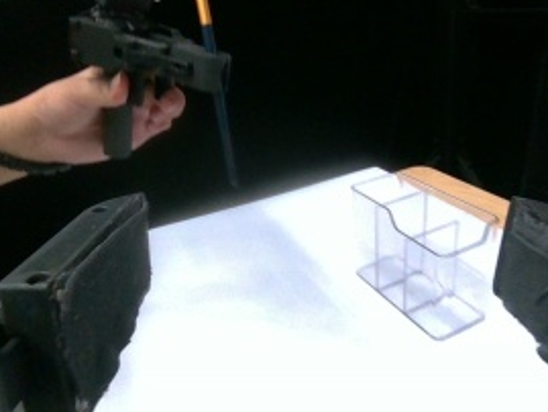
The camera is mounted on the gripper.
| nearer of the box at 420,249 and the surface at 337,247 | The box at 420,249 |
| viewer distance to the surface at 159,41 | 330 millimetres |
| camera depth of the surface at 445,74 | 1517 millimetres |
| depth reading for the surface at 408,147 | 1654 millimetres |
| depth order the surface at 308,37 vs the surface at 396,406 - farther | The surface at 308,37 |
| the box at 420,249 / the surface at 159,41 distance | 259 millimetres |
